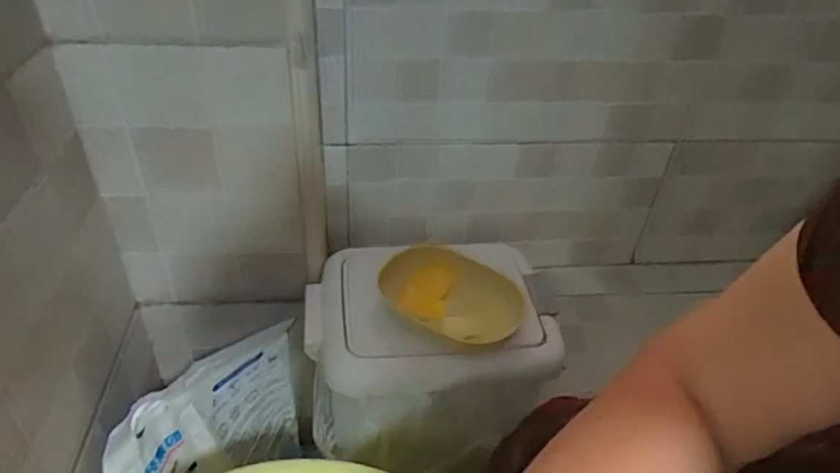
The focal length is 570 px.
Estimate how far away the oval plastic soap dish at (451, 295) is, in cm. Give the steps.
Endpoints: (385, 263), (519, 326)
Real span ≈ 15.5 cm
Span in pixels = √((519 − 385)² + (326 − 263)²) = 148 px
Depth = focal length × real span / span in pixels = 570 × 15.5 / 148 = 59.7 cm
